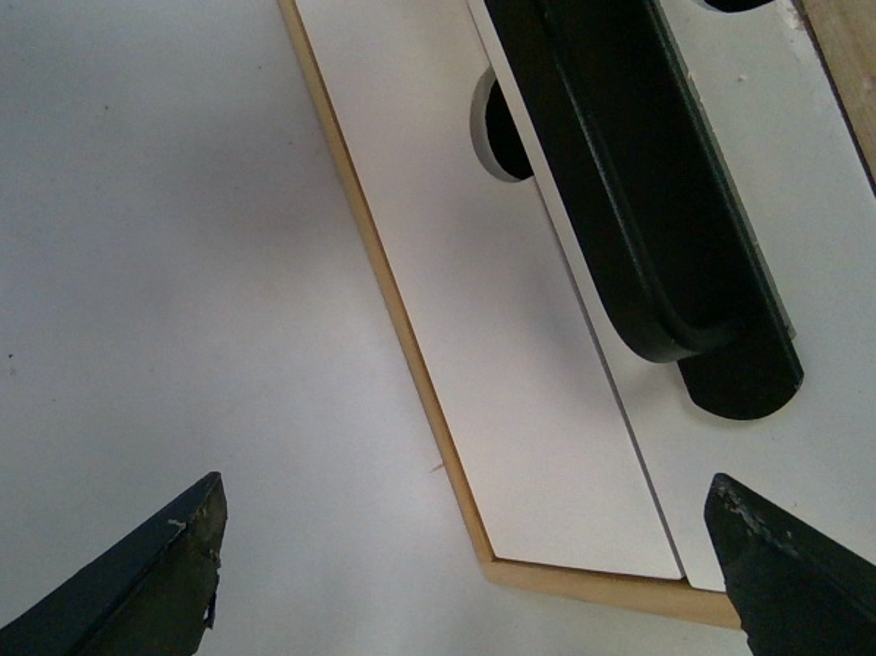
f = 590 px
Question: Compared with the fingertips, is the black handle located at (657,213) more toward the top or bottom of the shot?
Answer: top

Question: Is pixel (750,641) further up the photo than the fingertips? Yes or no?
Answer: no

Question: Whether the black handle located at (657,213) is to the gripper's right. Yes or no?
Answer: yes

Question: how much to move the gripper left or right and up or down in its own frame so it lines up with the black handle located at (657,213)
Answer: right: 0.053 m; up: 0.030 m

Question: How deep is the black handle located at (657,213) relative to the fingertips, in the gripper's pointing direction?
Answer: 0.065 m

